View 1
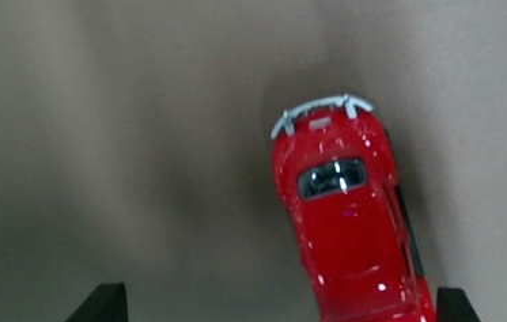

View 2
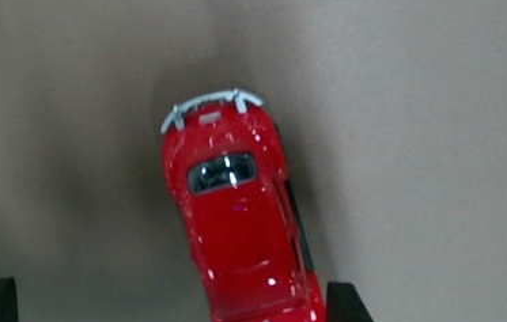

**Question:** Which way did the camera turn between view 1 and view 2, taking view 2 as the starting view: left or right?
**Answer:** left

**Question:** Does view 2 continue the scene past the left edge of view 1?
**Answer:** no

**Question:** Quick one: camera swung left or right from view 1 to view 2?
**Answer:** right

